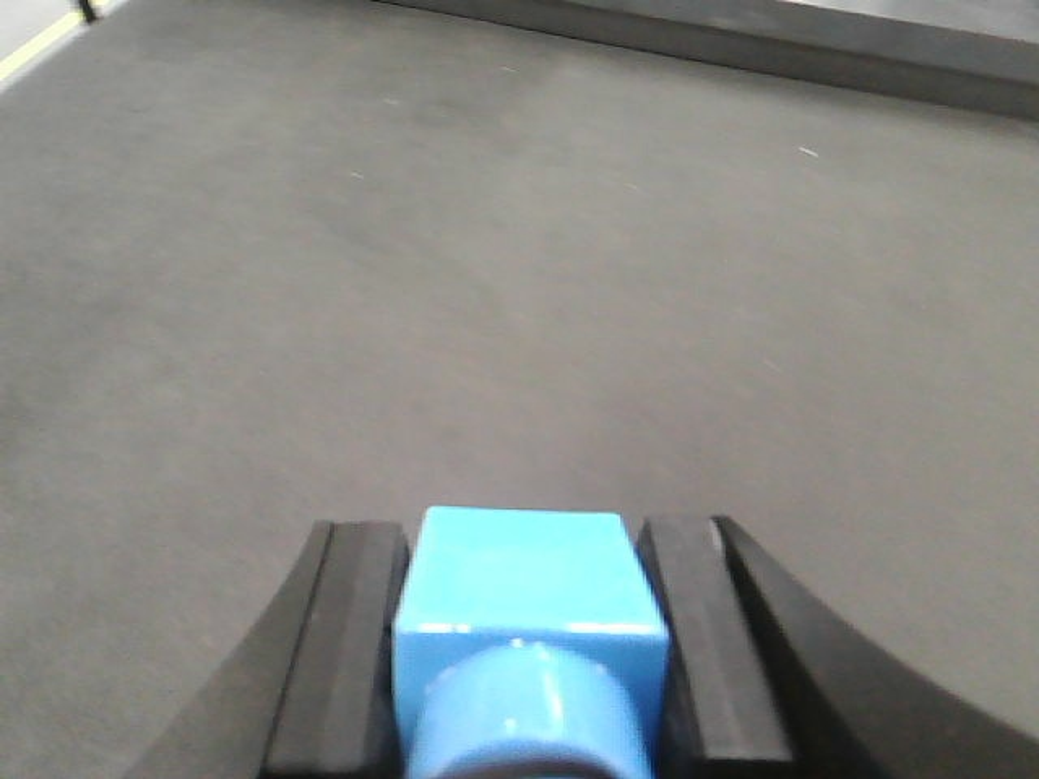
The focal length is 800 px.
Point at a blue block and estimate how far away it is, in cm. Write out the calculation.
Pixel: (531, 604)
Edge pixels: (395, 642), (668, 642)
Size in the image = 668 - 395 = 273 px
Actual size ~ 2.9 cm
Depth = focal length * actual size / size in the image = 800 * 2.9 / 273 = 8.5 cm
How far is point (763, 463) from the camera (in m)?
0.547
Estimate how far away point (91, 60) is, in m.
0.878
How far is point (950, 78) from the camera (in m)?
0.773
